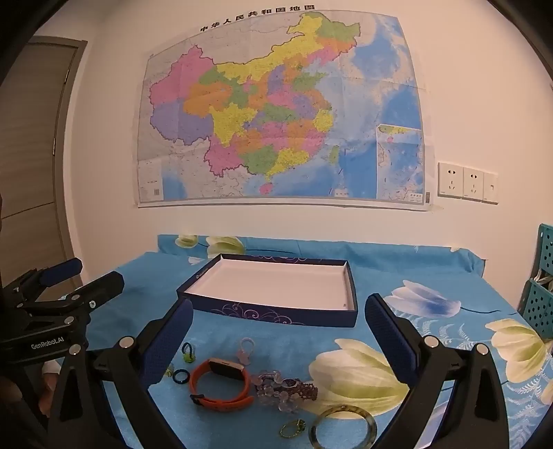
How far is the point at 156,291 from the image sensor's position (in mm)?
372

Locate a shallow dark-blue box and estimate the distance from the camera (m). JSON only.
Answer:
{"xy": [272, 312], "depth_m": 0.296}

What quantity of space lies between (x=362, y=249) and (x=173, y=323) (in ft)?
1.599

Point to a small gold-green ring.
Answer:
[293,428]

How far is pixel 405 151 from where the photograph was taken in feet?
1.380

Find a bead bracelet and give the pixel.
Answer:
(283, 386)

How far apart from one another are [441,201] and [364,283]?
317 millimetres

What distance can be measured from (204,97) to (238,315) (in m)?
0.586

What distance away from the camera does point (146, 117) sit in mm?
555

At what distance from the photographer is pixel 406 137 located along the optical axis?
1.342ft

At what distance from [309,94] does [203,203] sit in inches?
16.51

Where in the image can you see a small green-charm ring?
(187, 352)

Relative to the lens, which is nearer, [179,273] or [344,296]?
[344,296]

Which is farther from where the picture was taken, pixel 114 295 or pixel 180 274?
pixel 180 274

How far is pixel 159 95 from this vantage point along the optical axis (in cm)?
52.1

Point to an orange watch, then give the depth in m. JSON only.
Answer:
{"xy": [221, 384], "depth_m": 0.190}

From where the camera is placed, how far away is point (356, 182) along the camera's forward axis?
47.5 centimetres

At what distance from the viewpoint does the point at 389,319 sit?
8.1 centimetres

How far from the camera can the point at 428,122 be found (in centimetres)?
37.8

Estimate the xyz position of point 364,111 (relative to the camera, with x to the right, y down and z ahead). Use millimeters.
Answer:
(211, -310, 417)

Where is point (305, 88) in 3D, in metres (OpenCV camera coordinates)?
(0.068, -0.376, 0.431)

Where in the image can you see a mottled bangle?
[341, 429]

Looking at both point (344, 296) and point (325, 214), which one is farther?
point (325, 214)
